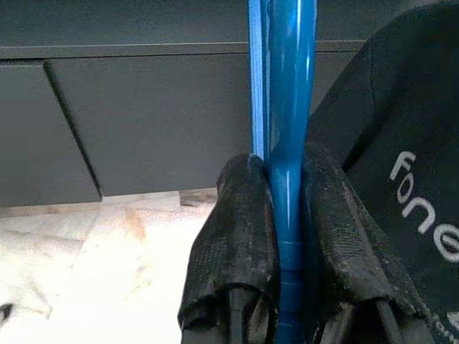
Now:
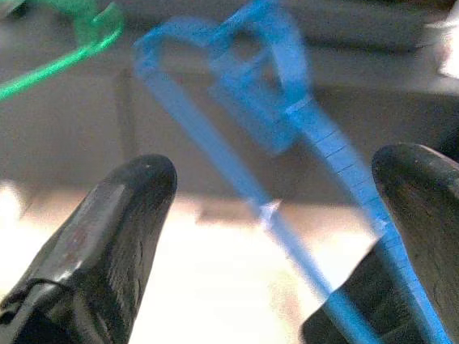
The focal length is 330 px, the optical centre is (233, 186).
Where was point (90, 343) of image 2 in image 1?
on the gripper
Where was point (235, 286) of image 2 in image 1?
hidden
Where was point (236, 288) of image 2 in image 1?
hidden
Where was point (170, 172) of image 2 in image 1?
on the gripper
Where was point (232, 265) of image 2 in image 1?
hidden
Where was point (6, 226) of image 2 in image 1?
out of view
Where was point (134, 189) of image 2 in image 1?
on the gripper
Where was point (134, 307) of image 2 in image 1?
on the gripper
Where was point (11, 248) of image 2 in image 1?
out of view
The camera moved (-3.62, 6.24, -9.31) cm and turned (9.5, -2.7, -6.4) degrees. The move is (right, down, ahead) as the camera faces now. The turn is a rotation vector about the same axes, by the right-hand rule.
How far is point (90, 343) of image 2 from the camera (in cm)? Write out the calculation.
In image 1: it moves with the camera, so can't triangulate
Depth by eye ≈ 6.3 cm
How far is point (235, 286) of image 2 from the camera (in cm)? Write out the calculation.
In image 1: hidden, so can't triangulate
Depth by eye ≈ 91.4 cm
